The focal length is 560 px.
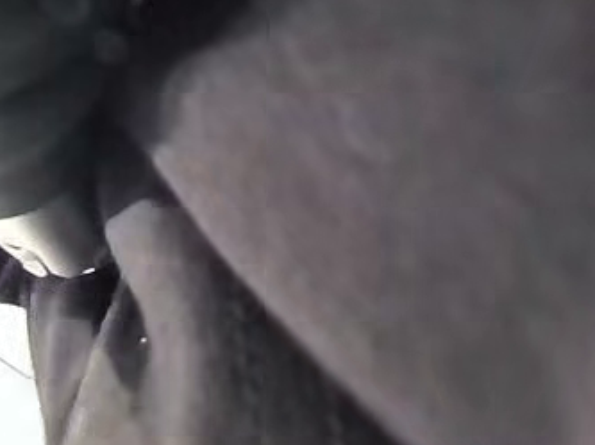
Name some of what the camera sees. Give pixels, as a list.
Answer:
- black cloth (501, 199)

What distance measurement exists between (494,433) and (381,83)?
0.142ft

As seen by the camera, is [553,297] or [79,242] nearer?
[553,297]

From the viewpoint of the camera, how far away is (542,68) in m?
0.067

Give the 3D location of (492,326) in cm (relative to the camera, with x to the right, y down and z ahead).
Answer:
(2.3, 1.2, 7.1)

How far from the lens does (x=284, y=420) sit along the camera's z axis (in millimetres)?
65

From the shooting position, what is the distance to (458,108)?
0.073m

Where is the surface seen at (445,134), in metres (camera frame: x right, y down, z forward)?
(0.019, -0.011, 0.075)

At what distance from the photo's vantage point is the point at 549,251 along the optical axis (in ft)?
0.239

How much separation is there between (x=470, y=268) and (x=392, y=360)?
0.017m

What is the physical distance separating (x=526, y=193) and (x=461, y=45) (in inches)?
0.79

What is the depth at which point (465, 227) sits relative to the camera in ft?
0.254

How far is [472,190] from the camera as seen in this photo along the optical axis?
0.076m

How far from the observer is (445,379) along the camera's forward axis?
0.221 ft

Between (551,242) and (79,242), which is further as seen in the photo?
(79,242)

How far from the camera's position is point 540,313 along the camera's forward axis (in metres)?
0.072

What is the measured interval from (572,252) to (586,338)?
0.033ft

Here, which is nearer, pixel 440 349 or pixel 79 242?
pixel 440 349
